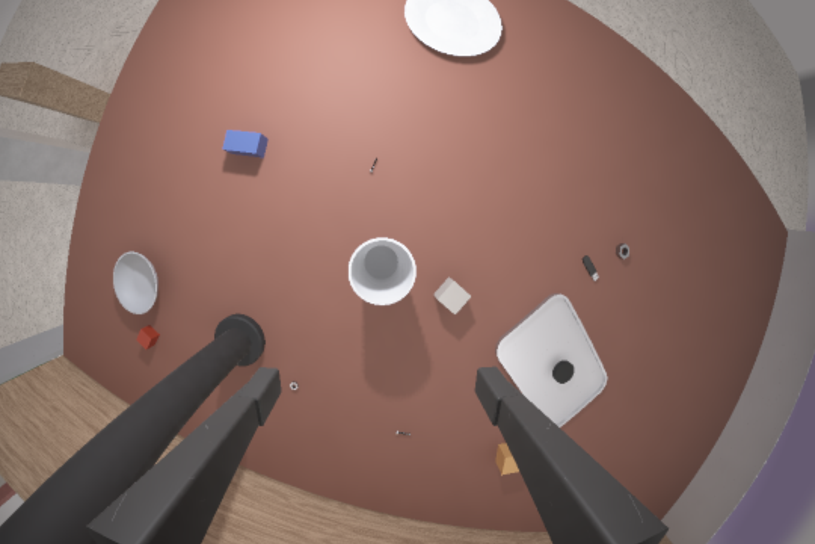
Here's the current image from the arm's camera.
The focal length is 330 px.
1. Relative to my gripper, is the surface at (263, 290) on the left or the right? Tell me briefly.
Left, that's it.
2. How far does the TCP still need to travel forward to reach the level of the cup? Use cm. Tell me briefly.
Roughly 39.5 centimetres.
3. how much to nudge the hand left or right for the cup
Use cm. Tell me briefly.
Roughly 0.7 centimetres to the right.
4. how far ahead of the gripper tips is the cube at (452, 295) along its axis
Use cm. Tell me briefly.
36.1 centimetres in the pointing direction.
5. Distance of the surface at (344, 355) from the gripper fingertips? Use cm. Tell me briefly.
My estimate: 43.1 centimetres.
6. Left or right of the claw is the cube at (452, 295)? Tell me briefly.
Confirmed: right.
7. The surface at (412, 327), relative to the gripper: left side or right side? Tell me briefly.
From what I can see, right.
